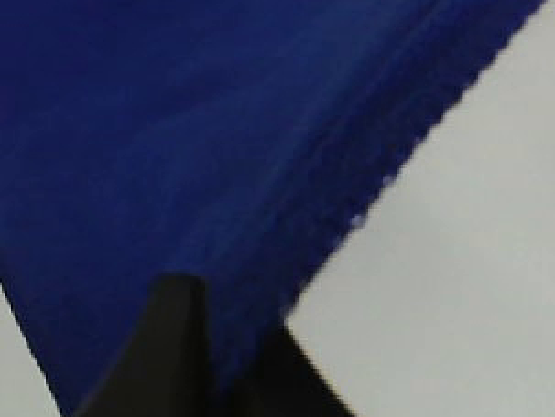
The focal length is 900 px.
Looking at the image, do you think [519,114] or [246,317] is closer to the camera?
[246,317]

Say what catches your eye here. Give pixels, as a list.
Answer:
- towel [169,52]

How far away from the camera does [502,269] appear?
0.47 metres

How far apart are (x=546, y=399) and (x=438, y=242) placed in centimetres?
8.7

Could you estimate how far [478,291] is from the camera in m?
0.47

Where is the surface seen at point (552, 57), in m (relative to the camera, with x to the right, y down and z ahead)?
(0.143, -0.080, 0.482)

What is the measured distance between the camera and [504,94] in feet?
1.58

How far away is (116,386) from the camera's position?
3.52 inches

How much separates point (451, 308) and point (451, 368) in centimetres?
2.9

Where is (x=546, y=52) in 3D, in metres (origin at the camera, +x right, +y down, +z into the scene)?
(0.141, -0.083, 0.483)

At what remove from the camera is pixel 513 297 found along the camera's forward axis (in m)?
0.47

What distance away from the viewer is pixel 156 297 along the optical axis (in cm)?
11.0

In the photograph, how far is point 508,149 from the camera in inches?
18.77

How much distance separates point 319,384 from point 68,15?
43.3 cm

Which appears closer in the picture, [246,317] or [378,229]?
[246,317]

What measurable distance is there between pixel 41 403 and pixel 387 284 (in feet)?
0.62

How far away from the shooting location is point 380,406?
47.2 centimetres
